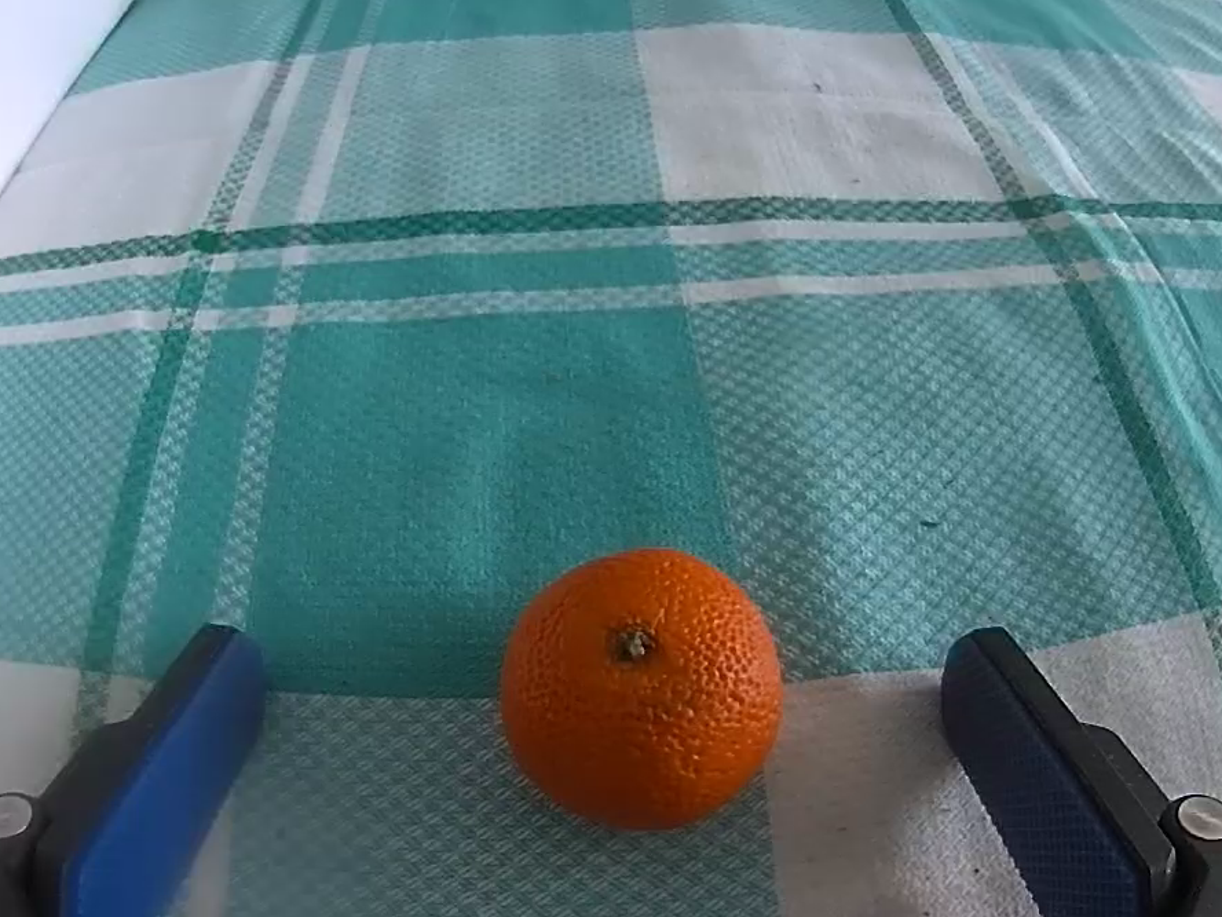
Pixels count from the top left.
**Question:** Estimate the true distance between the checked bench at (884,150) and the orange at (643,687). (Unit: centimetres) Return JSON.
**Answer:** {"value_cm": 14.4}

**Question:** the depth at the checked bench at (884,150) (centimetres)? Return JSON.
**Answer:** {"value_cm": 18.4}

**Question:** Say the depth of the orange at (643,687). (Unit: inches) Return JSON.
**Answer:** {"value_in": 3.5}

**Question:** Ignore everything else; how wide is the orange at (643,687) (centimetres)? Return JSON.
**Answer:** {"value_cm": 3.4}

